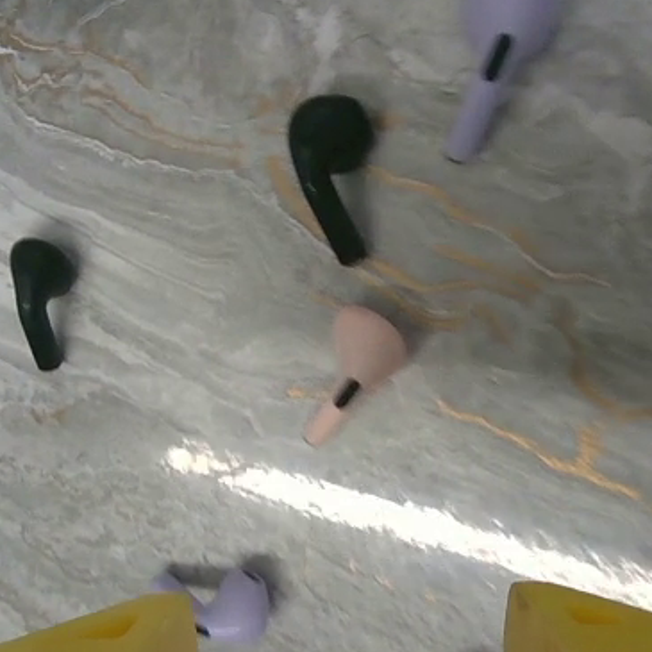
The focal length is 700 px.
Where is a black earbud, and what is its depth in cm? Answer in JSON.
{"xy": [329, 127], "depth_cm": 13.3}
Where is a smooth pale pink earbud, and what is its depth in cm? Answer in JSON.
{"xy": [368, 345], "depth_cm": 14.1}
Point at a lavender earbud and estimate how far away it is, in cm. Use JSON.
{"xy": [511, 8], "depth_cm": 11.6}
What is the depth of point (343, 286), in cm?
14.7
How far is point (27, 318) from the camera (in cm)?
16.4
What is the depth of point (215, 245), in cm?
15.5
